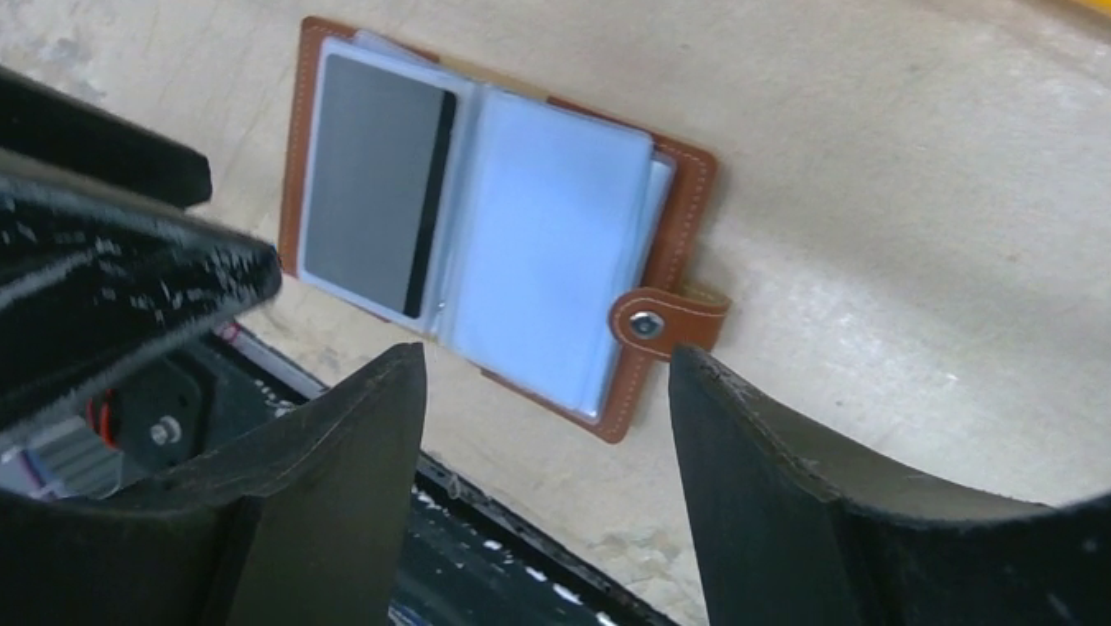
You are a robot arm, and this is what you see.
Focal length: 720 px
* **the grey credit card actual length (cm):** 8
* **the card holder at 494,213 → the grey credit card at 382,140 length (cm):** 5
